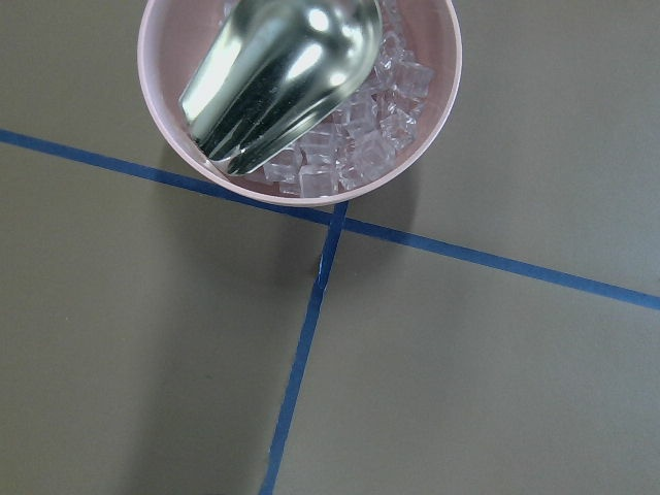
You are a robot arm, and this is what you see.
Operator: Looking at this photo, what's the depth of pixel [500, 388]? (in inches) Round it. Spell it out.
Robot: Fourteen inches.
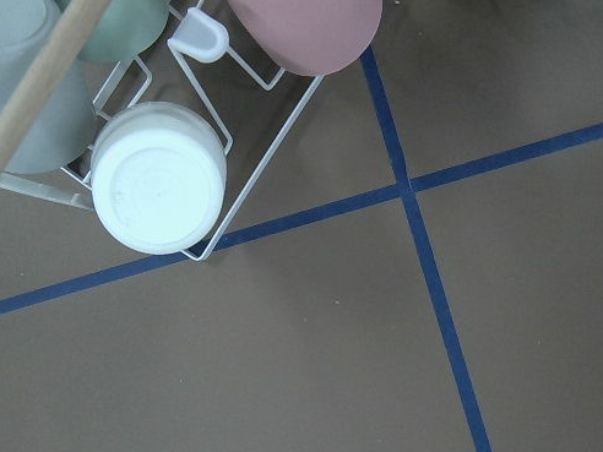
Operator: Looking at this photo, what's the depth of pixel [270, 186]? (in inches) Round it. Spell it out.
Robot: Sixteen inches.
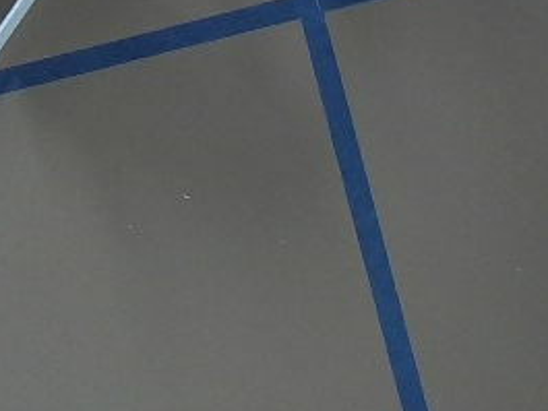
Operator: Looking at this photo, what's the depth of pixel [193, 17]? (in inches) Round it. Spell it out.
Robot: Fifteen inches.
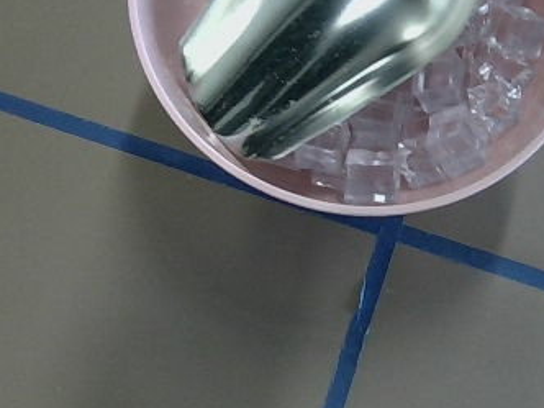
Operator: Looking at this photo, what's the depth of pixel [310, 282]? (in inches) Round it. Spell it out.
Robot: Fifteen inches.
